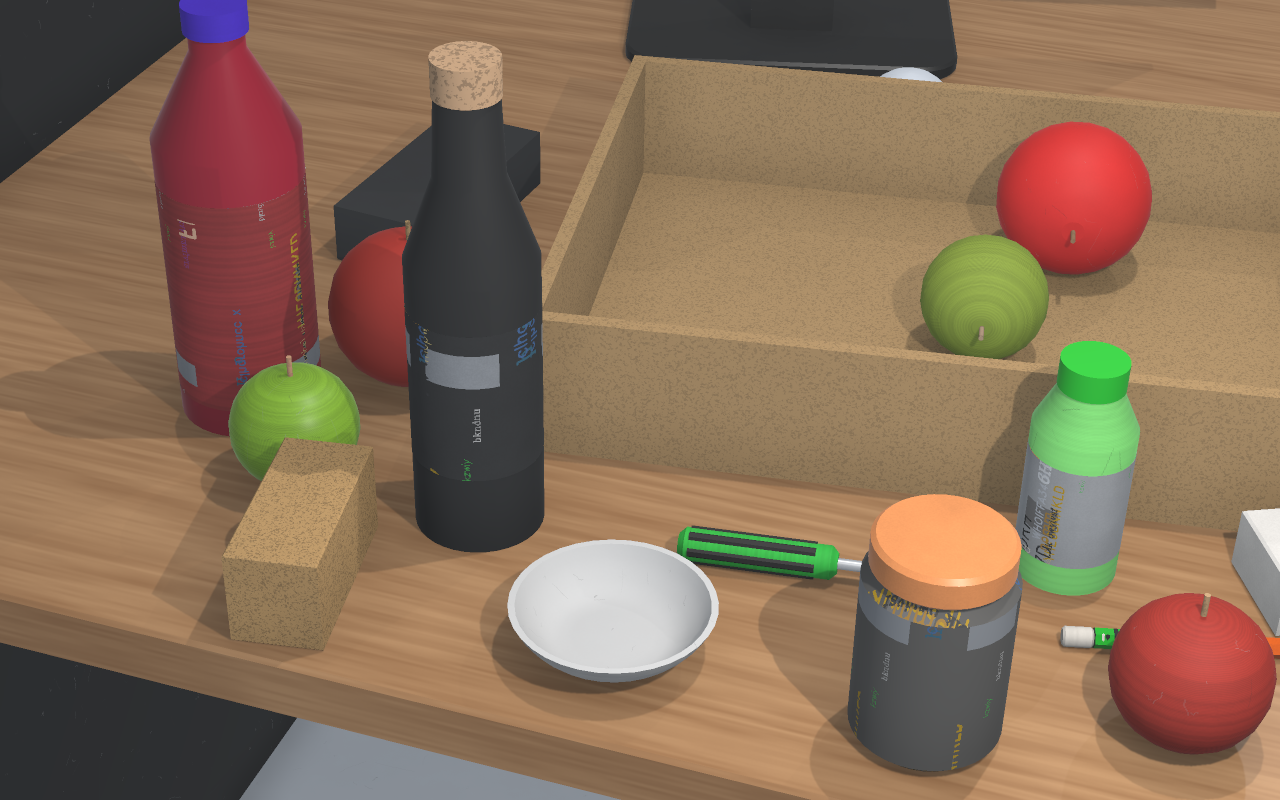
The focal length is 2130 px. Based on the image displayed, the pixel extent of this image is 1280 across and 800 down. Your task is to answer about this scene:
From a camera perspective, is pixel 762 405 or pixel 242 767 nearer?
pixel 762 405

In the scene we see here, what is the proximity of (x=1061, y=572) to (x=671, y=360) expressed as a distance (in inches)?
7.99

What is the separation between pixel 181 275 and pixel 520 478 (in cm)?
19.2

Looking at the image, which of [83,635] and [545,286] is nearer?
[83,635]

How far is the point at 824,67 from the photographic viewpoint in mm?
1390

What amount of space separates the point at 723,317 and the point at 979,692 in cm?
35.8

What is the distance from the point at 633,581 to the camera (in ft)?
3.076

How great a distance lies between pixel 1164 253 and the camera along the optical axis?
3.943 feet

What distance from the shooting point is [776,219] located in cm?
122.8

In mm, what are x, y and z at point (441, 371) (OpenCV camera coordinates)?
(-85, -12, 917)

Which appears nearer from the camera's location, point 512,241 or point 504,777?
point 512,241

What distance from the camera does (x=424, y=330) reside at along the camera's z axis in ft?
2.987

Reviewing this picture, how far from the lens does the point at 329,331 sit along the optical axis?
112.4 cm

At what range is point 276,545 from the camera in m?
0.895

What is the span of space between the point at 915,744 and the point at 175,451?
15.76 inches

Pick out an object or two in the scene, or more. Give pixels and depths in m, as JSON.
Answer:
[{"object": "jar", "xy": [935, 632], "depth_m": 0.806}, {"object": "screwdriver", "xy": [762, 553], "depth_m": 0.949}]

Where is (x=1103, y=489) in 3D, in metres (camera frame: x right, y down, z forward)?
(0.200, 0.039, 0.917)

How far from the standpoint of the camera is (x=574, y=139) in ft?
4.318
